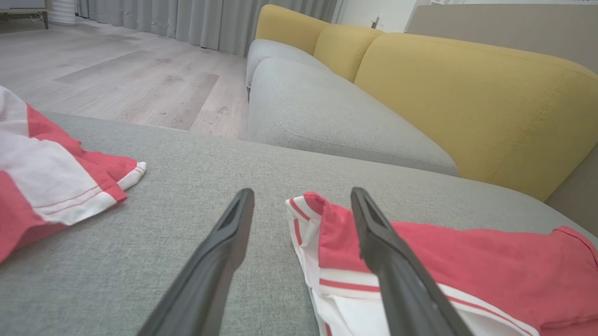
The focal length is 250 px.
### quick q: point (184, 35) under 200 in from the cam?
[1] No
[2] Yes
[2] Yes

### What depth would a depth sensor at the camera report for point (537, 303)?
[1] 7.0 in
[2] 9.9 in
[1] 7.0 in

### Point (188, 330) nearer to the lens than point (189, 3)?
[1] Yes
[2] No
[1] Yes

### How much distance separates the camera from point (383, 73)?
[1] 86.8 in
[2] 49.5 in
[2] 49.5 in

